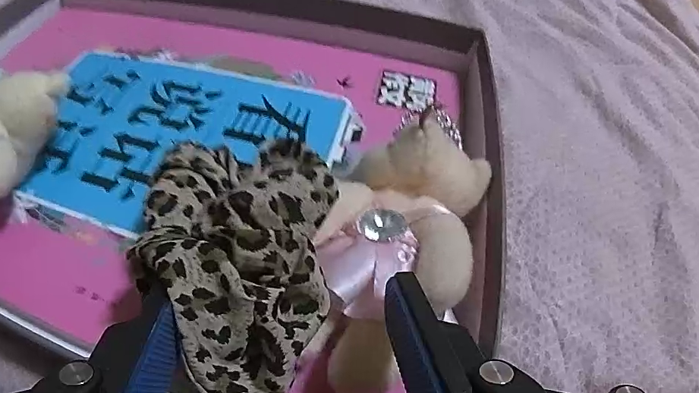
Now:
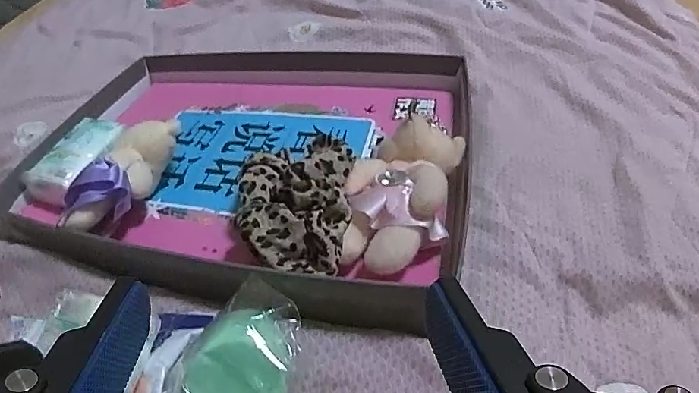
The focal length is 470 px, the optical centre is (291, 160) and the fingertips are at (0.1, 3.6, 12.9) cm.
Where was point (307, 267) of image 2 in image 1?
[241, 375]
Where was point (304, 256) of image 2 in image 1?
[240, 357]
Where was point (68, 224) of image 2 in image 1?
out of view
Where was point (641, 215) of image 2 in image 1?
[683, 294]
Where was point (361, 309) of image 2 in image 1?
out of view
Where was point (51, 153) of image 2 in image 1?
out of view
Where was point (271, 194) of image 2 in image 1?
[196, 226]
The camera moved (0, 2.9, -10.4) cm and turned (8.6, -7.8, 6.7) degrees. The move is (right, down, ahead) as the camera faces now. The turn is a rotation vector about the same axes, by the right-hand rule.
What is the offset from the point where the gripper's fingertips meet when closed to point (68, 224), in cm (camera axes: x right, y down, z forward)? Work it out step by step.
In image 1: out of view, so can't triangulate
Estimated depth ≈ 24.1 cm
Right of the camera ≈ -12.5 cm
Down from the camera ≈ 3.6 cm
From the fingertips = (right, down, depth) - fingertips = (-12.5, 3.6, 24.1) - (0.1, 3.6, 12.9) = (-12.6, 0.0, 11.2) cm
Between the fingers? no
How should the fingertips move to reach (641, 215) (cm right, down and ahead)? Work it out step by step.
In image 1: (683, 294)
Lens distortion: too large to triangulate
Estimated depth ≈ 22.3 cm
Right of the camera ≈ 21.1 cm
Down from the camera ≈ 3.3 cm
From the fingertips = (right, down, depth) - fingertips = (21.1, 3.3, 22.3) - (0.1, 3.6, 12.9) = (21.0, -0.3, 9.4) cm
Between the fingers? no
